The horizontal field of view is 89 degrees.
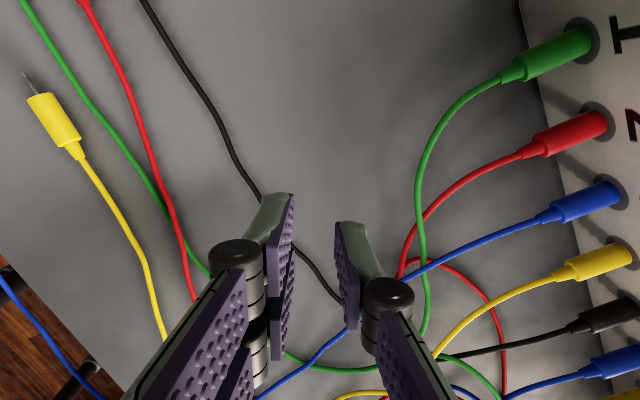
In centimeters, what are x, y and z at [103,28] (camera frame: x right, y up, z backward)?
(-11.9, 9.5, -17.9)

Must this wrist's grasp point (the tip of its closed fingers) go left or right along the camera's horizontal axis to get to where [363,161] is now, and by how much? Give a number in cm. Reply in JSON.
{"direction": "right", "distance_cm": 3.0}

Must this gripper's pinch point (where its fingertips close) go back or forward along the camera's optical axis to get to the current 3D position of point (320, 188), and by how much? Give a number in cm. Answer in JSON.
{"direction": "forward", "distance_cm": 8.0}

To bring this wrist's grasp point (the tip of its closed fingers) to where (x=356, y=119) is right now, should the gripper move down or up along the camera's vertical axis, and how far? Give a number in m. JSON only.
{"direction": "up", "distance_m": 0.073}

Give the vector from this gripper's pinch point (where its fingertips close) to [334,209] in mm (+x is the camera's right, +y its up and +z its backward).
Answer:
(12, 18, -85)

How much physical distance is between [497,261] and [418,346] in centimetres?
18.4

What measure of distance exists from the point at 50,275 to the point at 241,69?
0.645 feet

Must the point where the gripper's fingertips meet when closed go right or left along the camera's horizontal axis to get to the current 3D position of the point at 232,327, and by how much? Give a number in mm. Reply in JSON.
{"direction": "left", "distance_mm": 18}

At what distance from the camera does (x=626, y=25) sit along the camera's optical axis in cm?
12.5

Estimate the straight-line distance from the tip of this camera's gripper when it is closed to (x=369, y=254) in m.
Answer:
0.024

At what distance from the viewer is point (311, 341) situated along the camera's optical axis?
249 mm

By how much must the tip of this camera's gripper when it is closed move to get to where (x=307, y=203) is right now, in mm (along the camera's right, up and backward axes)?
(-6, 22, -83)

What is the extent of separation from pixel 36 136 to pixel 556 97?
0.996ft

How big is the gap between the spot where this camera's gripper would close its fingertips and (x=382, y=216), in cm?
9.8

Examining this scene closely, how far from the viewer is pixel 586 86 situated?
156mm

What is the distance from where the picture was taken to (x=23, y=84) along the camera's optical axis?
0.188 metres

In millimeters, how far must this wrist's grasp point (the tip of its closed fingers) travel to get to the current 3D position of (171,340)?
75

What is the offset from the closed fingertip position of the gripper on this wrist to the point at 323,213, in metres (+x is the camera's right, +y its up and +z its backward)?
(0.005, 0.015, -0.085)

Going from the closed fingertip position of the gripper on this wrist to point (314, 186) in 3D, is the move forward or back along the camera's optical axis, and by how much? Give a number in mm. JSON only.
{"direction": "forward", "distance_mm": 79}

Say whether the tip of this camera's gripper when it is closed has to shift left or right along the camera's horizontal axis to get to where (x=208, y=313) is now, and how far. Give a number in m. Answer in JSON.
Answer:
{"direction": "left", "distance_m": 0.021}
